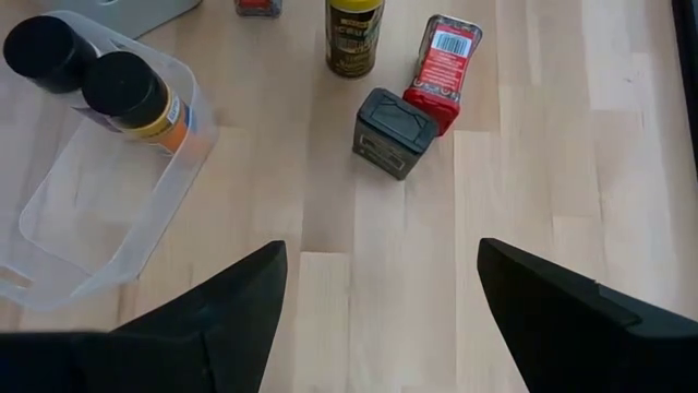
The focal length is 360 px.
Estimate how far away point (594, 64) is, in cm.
36.6
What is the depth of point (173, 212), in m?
0.324
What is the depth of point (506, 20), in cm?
37.4
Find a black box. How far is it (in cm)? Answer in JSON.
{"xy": [396, 131], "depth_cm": 26.0}
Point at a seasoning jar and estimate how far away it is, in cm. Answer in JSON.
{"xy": [127, 92], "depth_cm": 22.4}
